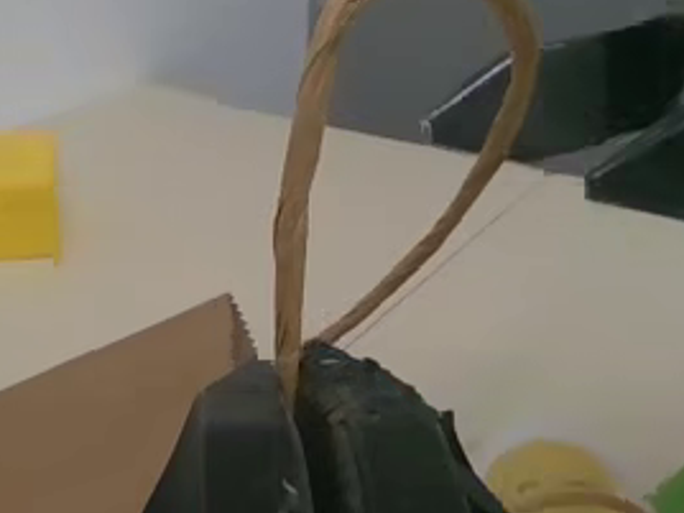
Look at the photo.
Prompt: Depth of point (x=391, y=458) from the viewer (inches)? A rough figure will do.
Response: 3 inches

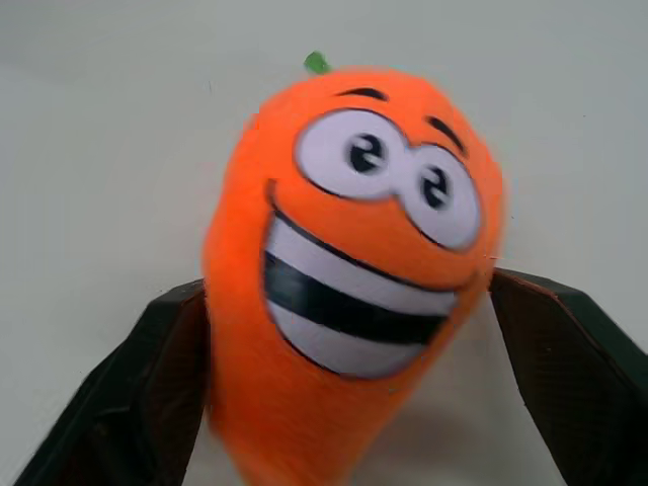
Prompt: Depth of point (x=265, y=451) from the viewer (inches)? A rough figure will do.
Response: 3 inches

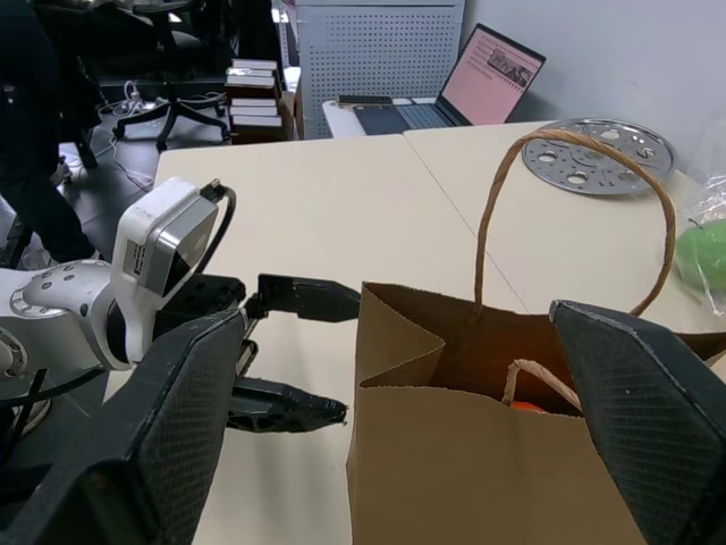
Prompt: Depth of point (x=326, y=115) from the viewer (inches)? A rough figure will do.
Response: 43 inches

